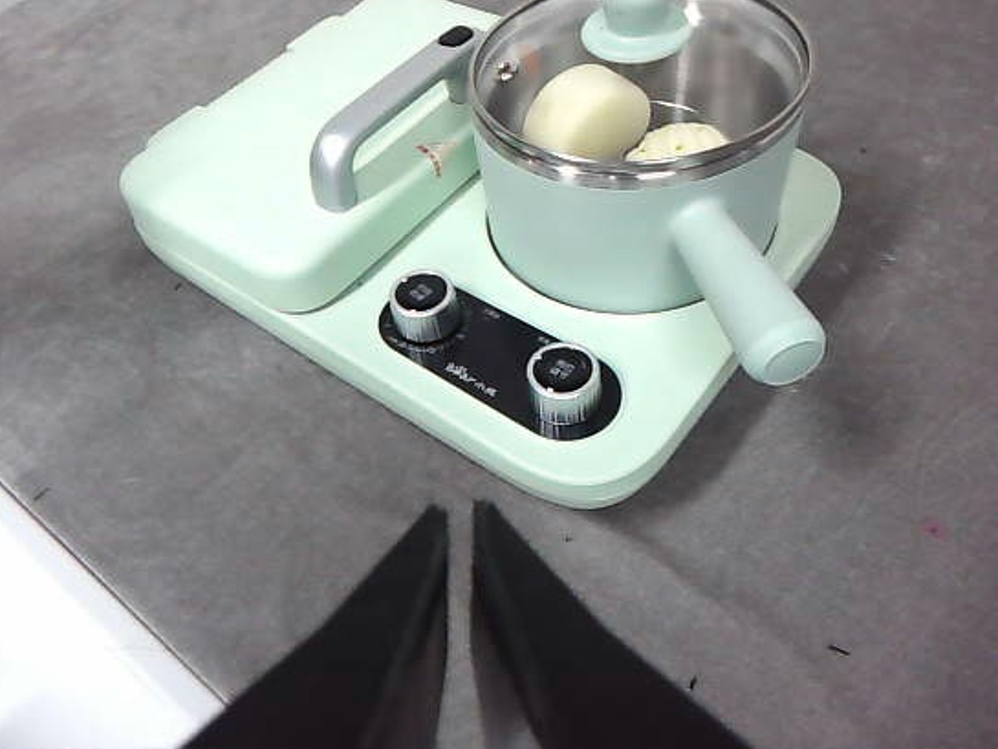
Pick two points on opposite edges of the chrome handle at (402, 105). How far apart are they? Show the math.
Real span ~ 13.1 cm
Opposite edges: (313, 189), (480, 33)
Span in the image = sqrt((480 - 313)**2 + (189 - 33)**2) = 229 px
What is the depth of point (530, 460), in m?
0.361
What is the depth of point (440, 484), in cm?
42.1
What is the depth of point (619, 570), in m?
0.380
